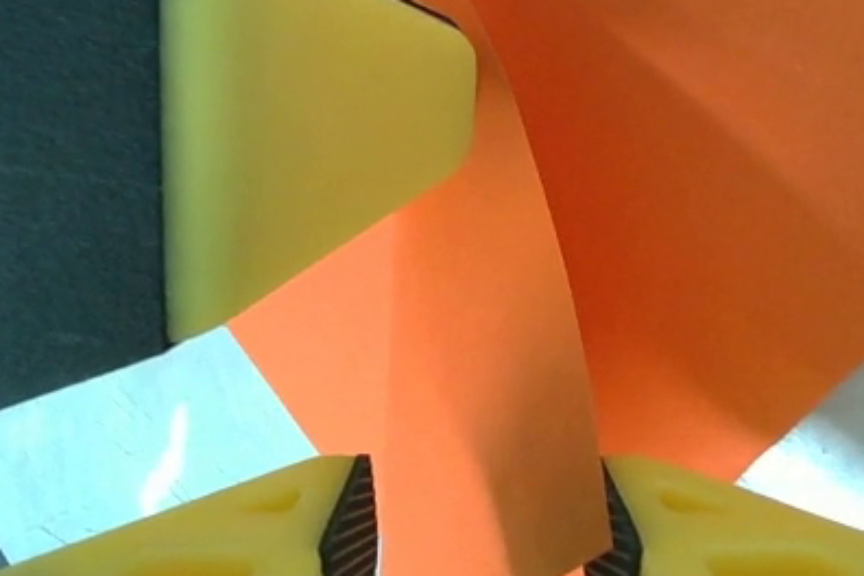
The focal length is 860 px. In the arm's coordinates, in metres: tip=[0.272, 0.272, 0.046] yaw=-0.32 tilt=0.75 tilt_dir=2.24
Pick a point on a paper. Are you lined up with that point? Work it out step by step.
Paper: pixel (498, 369)
Going straight down, the gripper lands at: (518, 475)
Error right in the picture ≈ -0.004 m
Error up in the picture ≈ 0.011 m
Picture right, in the arm's axes = (cos(yaw), sin(yaw)) = (cos(-0.32), sin(-0.32)) = (0.949, -0.315)
Picture up, in the arm's axes = (-sin(yaw), cos(yaw)) = (0.315, 0.949)
Move = error right × picture right + error up × picture up = -0.004 × (0.949, -0.315) + 0.011 × (0.315, 0.949) = (0.000, 0.012) m
New position = tip + move = (0.272, 0.272) + (0.000, 0.012) = (0.272, 0.284) m
Distance to move = √(0.000² + 0.012²) = 0.012 m
Lined up (within 0.02 m)? 0.012 < 0.02, so yes
